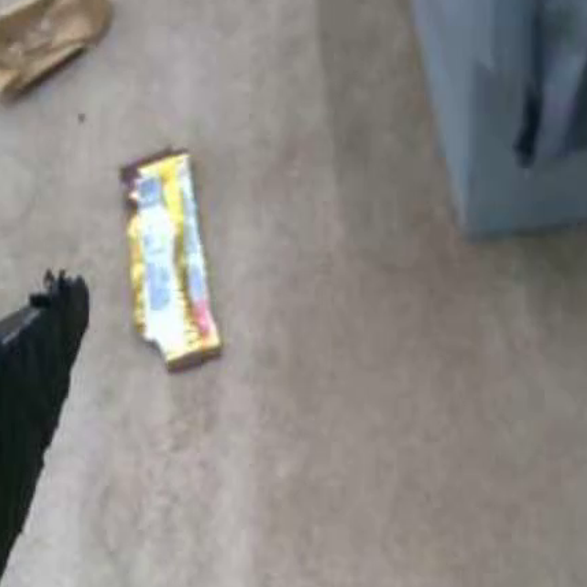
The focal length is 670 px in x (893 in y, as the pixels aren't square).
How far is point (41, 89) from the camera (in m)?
0.845
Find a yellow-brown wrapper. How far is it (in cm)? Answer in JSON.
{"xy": [170, 260], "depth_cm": 67.4}
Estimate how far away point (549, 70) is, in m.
0.411
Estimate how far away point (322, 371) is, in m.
0.602
